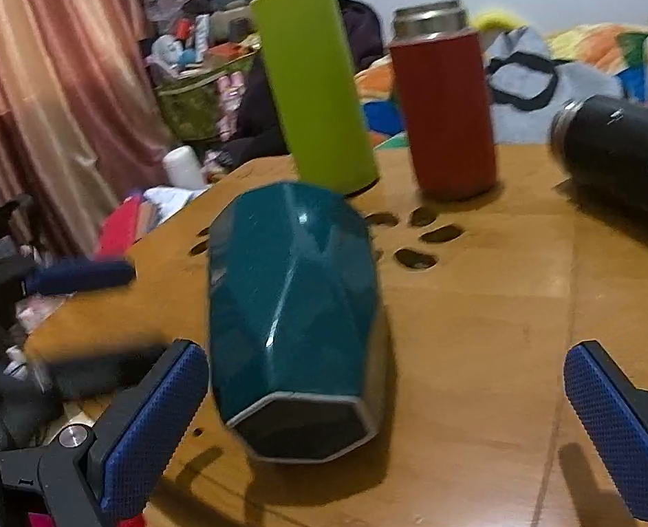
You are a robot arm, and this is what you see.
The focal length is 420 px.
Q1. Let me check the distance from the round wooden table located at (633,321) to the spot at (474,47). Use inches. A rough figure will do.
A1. It comes to 7 inches.

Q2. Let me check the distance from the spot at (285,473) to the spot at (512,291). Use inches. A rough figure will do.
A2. It comes to 5 inches.

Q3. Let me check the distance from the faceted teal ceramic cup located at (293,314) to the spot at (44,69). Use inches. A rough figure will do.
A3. It comes to 76 inches.

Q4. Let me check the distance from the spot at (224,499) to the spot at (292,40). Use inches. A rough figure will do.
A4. It comes to 11 inches.

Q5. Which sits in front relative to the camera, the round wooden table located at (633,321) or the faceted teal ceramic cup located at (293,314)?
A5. The faceted teal ceramic cup is in front.

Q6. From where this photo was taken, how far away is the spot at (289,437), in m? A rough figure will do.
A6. About 0.12 meters.

